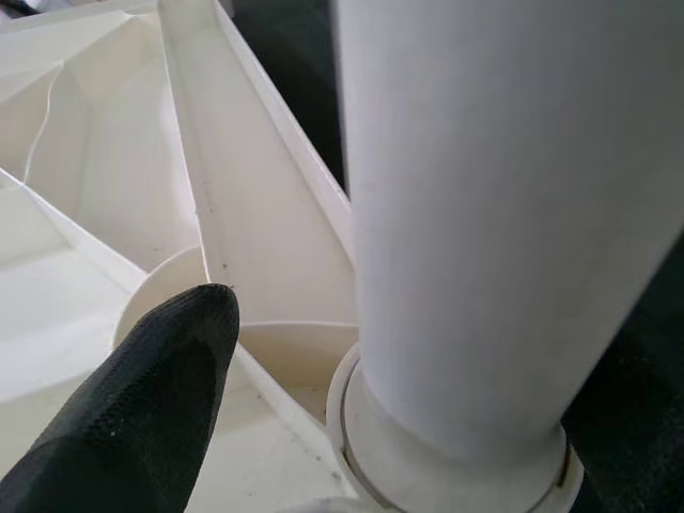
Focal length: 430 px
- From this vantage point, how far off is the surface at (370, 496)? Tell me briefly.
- Close to 3.0 inches.
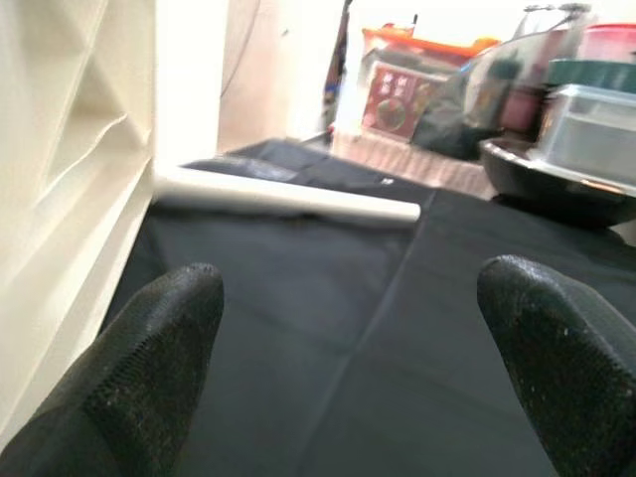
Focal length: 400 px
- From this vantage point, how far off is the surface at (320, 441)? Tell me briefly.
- Close to 9.1 inches.
